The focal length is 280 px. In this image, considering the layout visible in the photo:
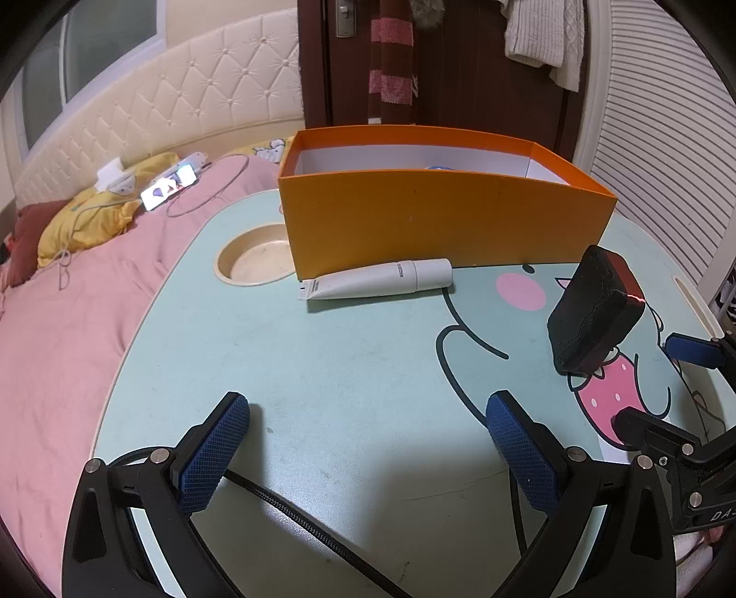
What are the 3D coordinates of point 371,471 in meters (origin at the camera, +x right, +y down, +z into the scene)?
(0.001, 0.060, 0.095)

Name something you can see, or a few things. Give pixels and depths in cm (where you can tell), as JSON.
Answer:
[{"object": "striped scarf", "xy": [391, 69], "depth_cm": 44.3}, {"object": "window", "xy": [106, 41]}, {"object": "cream tufted headboard", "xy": [183, 92]}, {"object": "yellow pillow", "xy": [92, 215]}, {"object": "lit phone", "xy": [168, 186], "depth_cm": 54.2}, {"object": "pink duvet", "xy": [69, 322]}]

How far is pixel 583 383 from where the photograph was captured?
114 mm

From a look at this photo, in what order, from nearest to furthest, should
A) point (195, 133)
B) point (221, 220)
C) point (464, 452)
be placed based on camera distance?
point (464, 452)
point (221, 220)
point (195, 133)

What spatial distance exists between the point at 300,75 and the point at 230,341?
71.5 centimetres

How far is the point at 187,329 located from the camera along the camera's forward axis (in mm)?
144

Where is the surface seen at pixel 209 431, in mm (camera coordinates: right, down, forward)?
(-52, 39, 77)

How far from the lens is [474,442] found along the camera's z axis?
3.98 inches

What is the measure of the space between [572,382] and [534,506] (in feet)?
0.274

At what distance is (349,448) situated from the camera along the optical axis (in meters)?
0.101

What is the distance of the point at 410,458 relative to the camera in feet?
0.322

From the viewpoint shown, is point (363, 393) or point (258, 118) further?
point (258, 118)

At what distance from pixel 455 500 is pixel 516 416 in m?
0.039

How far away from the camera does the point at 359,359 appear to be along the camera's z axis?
13.1 cm

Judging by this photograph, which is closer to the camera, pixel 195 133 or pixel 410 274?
pixel 410 274

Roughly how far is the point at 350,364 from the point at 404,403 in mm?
31

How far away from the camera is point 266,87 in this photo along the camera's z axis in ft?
1.732

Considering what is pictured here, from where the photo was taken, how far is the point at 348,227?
0.471 feet
